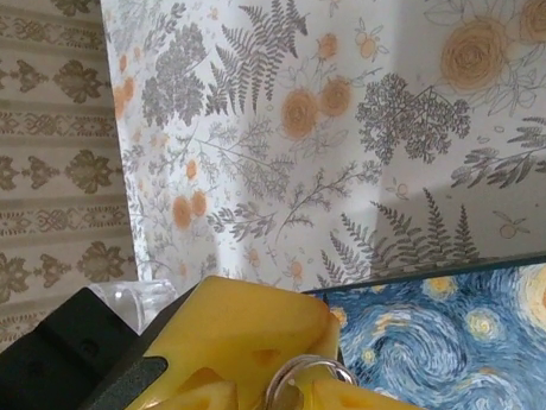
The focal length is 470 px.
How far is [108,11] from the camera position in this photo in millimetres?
660

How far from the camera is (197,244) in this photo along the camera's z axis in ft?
1.695

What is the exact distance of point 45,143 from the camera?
67.5 cm

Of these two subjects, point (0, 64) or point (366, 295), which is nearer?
point (366, 295)

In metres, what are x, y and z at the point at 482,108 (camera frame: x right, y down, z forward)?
(0.122, -0.056, 0.272)

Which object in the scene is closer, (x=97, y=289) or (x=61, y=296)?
(x=97, y=289)

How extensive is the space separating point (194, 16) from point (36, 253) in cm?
39.2

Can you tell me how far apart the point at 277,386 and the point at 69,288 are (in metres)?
0.639

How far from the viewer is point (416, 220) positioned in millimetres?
308

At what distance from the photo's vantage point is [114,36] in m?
0.648

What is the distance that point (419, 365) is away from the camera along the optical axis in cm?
22.4

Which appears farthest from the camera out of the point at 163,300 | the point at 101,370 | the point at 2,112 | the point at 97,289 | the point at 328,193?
the point at 2,112

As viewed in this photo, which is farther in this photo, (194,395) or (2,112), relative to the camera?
(2,112)

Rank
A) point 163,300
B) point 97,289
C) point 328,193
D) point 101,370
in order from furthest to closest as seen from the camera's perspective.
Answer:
point 163,300 → point 97,289 → point 328,193 → point 101,370

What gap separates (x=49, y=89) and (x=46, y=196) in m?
0.162

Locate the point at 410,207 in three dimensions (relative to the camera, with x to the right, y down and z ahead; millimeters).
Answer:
(92, 2, 311)

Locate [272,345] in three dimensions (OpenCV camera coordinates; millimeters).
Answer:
(0, 31, 101)

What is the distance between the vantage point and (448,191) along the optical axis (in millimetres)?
290

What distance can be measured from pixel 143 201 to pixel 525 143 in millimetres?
476

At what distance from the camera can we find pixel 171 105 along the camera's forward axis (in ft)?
1.774

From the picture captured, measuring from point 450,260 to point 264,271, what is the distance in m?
0.187

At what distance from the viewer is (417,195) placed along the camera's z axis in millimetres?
307

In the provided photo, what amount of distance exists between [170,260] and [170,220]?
0.050 meters
